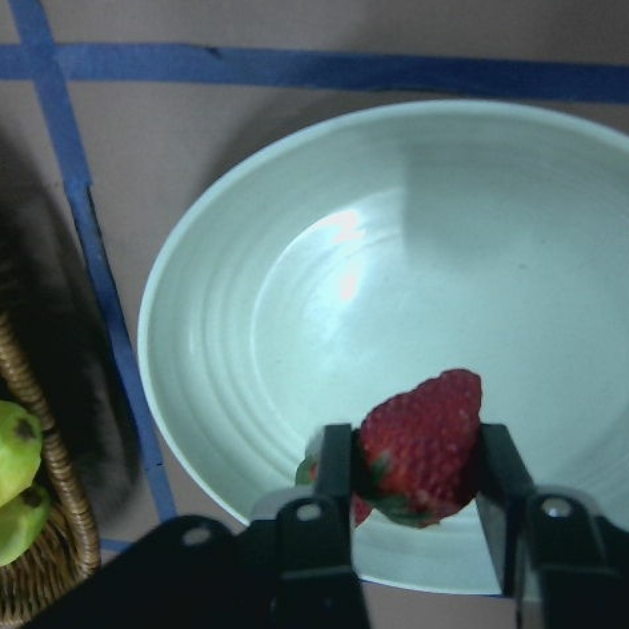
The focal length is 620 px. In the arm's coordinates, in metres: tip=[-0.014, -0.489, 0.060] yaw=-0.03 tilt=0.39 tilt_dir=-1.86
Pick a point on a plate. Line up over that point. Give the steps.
Plate: at (395, 245)
Spot straight below the gripper: (416, 458)
Error right in the picture ≈ -0.011 m
Error up in the picture ≈ 0.033 m
Picture right, in the arm's axes = (cos(yaw), sin(yaw)) = (cos(-0.03), sin(-0.03)) = (1.000, -0.030)
Picture up, in the arm's axes = (-sin(yaw), cos(yaw)) = (0.030, 1.000)
Move = error right · picture right + error up · picture up = -0.011 · (1.000, -0.030) + 0.033 · (0.030, 1.000) = (-0.010, 0.033) m
New position = tip + move = (-0.014, -0.489) + (-0.010, 0.033) = (-0.024, -0.456) m
Length of the move = √((-0.010)² + 0.033²) = 0.034 m
Lined up before the move (within 0.02 m)? 0.034 ≥ 0.02, so no
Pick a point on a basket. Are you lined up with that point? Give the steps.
Basket: at (45, 579)
Spot straight below the gripper: (416, 458)
Error right in the picture ≈ -0.164 m
Error up in the picture ≈ -0.129 m
Picture right, in the arm's axes = (cos(yaw), sin(yaw)) = (cos(-0.03), sin(-0.03)) = (1.000, -0.030)
Picture up, in the arm's axes = (-sin(yaw), cos(yaw)) = (0.030, 1.000)
Move = error right · picture right + error up · picture up = -0.164 · (1.000, -0.030) + (-0.129) · (0.030, 1.000) = (-0.168, -0.124) m
New position = tip + move = (-0.014, -0.489) + (-0.168, -0.124) = (-0.182, -0.613) m
Length of the move = √((-0.168)² + (-0.124)²) = 0.209 m
Lined up (within 0.02 m)? 0.209 ≥ 0.02, so no
